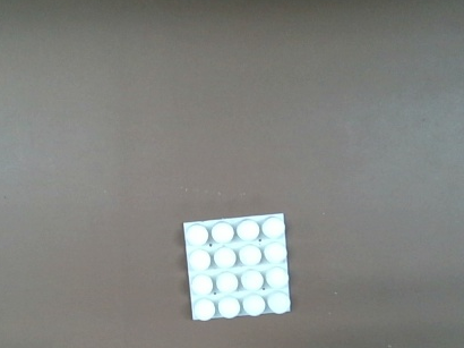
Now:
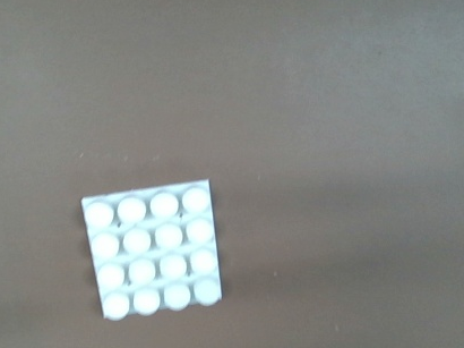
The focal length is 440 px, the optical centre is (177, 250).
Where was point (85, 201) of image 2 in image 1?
[186, 224]
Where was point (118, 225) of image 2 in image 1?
[210, 244]
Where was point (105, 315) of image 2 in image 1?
[194, 318]
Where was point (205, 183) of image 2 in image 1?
[281, 215]
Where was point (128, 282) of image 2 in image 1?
[215, 291]
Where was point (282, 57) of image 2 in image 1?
[344, 121]
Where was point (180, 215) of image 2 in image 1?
[260, 240]
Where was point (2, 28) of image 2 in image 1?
[138, 98]
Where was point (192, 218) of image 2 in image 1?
[270, 242]
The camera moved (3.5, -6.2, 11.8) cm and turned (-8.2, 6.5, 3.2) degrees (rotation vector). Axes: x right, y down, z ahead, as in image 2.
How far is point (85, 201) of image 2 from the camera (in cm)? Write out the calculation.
In image 1: (186, 224)
Lens distortion: small
Without the rotation = (186, 224) rotated by (8.2, -6.5, -3.2) degrees = (132, 160)
Shift in x = 132 - 85 = 47 px
Pixels from centre = 132 - 177 = -45 px
Depth = (focal length × move right - pixels from centre × move ahead) / shift = (440 × 3.5 - (-45) × 11.8) / 47 = (1540 - (-531)) / 47 = 2071 / 47 = 44.1 cm
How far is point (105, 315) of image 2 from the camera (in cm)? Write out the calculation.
In image 1: (194, 318)
Lens distortion: small
Without the rotation = (194, 318) rotated by (8.2, -6.5, -3.2) degrees = (146, 255)
Shift in y = 255 - 315 = -60 px
Pixels from centre = 255 - 250 = 5 px
Depth = (focal length × move down - pixels from centre × move ahead) / shift = (440 × (-6.2) - 5 × 11.8) / (-60) = (-2728 - 59) / (-60) = -2787 / (-60) = 46.5 cm
